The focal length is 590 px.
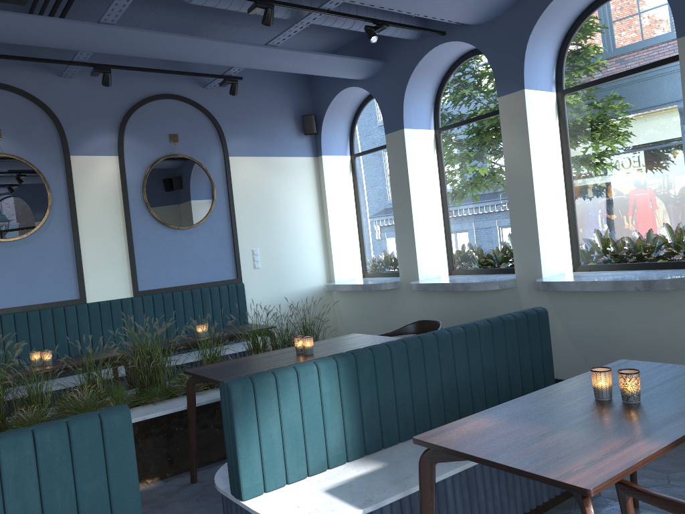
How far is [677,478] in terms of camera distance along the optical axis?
3.27 meters

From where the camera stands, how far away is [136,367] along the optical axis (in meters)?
4.36

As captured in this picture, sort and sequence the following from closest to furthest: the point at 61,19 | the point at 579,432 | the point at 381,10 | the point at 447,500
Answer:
the point at 579,432 < the point at 447,500 < the point at 61,19 < the point at 381,10

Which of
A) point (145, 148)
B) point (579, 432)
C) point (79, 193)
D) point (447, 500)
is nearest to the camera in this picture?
point (579, 432)

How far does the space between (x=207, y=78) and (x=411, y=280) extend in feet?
11.1

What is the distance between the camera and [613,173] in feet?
17.0

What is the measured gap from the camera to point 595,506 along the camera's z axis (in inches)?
120

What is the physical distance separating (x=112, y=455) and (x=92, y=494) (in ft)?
0.47

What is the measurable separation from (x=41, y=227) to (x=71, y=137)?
984 mm

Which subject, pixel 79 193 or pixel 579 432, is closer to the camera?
pixel 579 432

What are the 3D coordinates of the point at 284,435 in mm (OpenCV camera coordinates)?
(-253, 779, 2591)

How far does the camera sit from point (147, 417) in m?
3.97

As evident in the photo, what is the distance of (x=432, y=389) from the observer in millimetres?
3120

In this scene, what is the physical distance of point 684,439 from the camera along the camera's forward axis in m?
1.89

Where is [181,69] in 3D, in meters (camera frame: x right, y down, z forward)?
(-1.86, -2.16, 6.86)

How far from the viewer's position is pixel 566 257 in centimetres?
550

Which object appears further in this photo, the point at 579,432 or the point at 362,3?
the point at 362,3

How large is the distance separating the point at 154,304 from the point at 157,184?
133 cm

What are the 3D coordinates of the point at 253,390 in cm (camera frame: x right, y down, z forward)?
(-38, 57, 252)

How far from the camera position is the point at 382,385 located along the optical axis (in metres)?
2.92

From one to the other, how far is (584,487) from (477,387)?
174 centimetres

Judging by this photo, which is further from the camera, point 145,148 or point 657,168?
point 145,148

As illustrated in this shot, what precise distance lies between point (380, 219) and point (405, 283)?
4.29 feet
